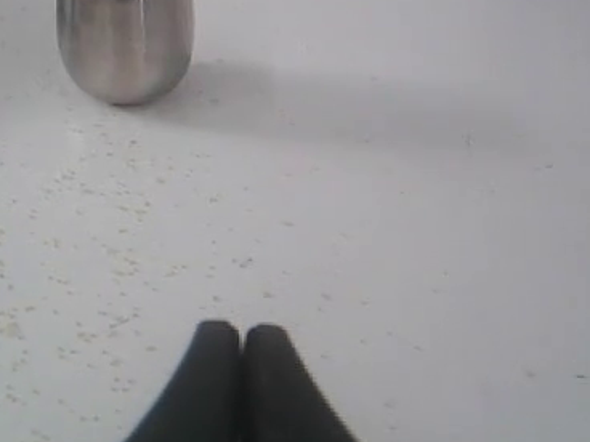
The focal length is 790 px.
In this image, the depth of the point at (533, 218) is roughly 0.408 meters.
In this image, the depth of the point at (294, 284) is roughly 0.355 meters.
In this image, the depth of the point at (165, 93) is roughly 0.448 meters.
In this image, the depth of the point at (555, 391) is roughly 0.328 meters.
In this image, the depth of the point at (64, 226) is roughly 0.367 meters.
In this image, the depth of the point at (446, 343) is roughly 0.340 meters.
